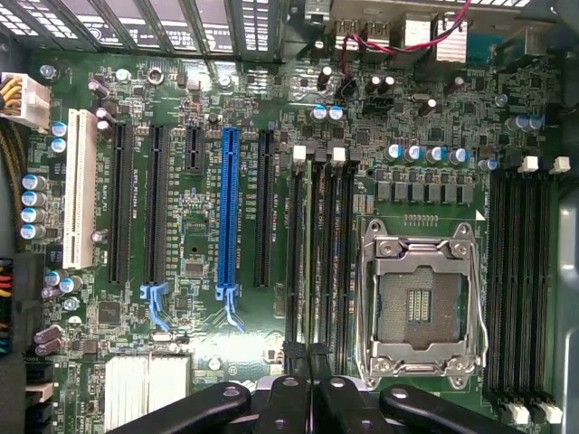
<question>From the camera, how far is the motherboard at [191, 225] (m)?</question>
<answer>0.209 meters.</answer>
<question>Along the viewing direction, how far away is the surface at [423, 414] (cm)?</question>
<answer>8.4 centimeters.</answer>
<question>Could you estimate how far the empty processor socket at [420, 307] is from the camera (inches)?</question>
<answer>8.5 inches.</answer>
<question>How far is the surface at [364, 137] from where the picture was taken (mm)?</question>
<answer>216 millimeters.</answer>
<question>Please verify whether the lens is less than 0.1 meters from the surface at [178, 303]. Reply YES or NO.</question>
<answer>NO.</answer>
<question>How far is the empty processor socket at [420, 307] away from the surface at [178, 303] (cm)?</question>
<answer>14.5 centimeters.</answer>
